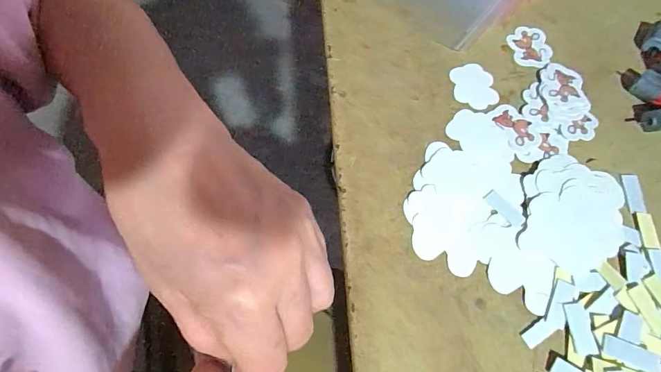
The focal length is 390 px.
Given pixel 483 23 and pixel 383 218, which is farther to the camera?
pixel 483 23

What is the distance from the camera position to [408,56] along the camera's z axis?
0.316 meters

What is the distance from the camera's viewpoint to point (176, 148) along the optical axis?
0.547 feet

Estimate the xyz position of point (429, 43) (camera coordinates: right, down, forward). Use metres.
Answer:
(0.080, -0.116, 0.321)

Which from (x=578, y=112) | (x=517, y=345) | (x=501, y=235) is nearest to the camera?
(x=517, y=345)

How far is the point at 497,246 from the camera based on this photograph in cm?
25.6

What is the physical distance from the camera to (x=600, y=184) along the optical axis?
0.272m

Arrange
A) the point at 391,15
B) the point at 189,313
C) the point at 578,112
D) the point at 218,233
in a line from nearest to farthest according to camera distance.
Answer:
the point at 218,233 → the point at 189,313 → the point at 578,112 → the point at 391,15

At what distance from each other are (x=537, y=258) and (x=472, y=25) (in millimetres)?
193

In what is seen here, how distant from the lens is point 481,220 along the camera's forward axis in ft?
0.866

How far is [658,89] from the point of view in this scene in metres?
0.294

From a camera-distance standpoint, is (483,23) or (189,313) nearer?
(189,313)

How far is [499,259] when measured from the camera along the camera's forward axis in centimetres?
25.2

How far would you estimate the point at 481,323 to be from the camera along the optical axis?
23.8cm

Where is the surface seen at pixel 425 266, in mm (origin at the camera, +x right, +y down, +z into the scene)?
(60, 51, 251)

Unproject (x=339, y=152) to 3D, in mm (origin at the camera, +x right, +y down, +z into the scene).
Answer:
(7, -24, 282)

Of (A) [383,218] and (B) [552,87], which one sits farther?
(B) [552,87]

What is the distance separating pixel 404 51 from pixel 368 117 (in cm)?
6.9

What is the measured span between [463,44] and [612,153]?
137 millimetres

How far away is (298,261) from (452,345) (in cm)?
12.2

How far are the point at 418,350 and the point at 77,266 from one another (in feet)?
0.699

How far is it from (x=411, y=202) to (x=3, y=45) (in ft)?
0.829

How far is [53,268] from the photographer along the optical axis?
0.735 ft
